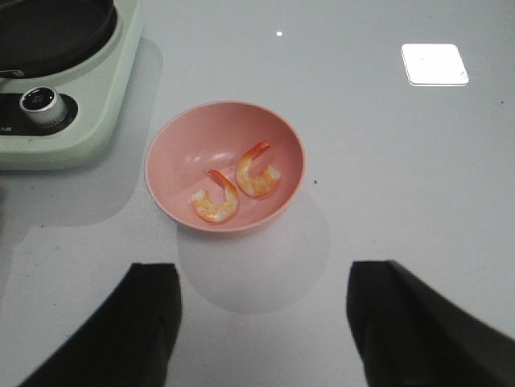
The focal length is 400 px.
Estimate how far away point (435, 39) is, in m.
0.502
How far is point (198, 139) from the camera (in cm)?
37.3
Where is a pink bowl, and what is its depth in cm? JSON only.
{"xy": [208, 136], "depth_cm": 37.7}
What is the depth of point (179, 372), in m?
0.300
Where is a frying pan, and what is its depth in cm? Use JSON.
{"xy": [47, 35], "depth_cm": 42.2}
